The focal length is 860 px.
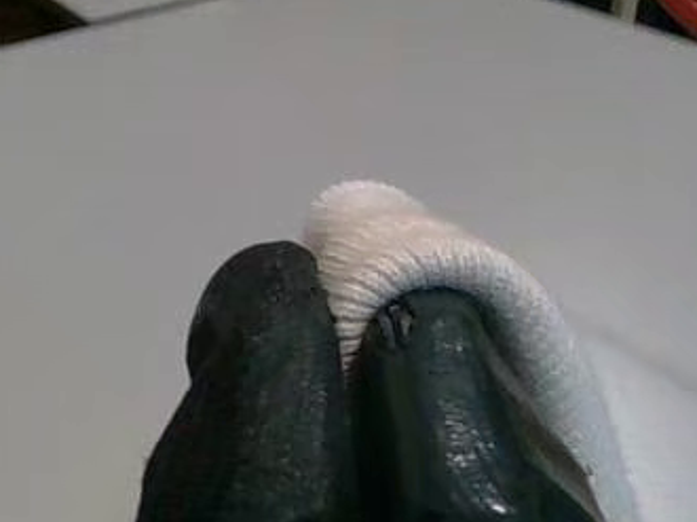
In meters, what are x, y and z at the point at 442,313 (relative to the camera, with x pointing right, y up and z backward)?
(0.008, -0.005, -0.078)

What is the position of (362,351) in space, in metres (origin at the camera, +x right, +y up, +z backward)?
(0.001, -0.008, -0.079)

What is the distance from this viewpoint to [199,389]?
7.2cm

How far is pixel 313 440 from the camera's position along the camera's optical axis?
6.5 cm

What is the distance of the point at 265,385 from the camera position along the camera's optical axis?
0.07 m

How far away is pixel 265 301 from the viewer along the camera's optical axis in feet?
0.25

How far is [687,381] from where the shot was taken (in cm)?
34.4

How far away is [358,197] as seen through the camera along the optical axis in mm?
100

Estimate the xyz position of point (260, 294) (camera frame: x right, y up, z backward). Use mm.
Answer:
(-8, -3, -78)

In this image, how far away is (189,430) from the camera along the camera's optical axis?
67 mm

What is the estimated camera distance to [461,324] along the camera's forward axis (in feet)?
0.25

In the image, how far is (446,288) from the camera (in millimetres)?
83
